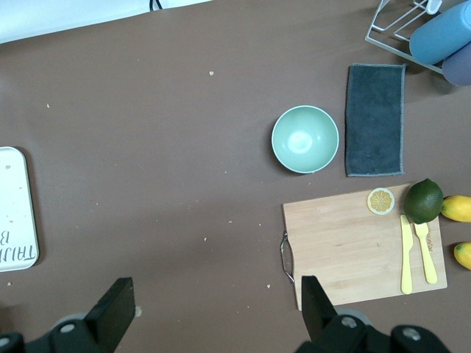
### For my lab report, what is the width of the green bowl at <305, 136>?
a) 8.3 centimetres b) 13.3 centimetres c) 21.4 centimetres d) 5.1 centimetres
b

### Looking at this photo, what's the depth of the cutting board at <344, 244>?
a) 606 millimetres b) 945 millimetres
a

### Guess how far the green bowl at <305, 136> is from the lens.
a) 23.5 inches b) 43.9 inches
a

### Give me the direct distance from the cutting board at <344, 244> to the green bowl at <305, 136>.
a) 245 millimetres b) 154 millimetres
a

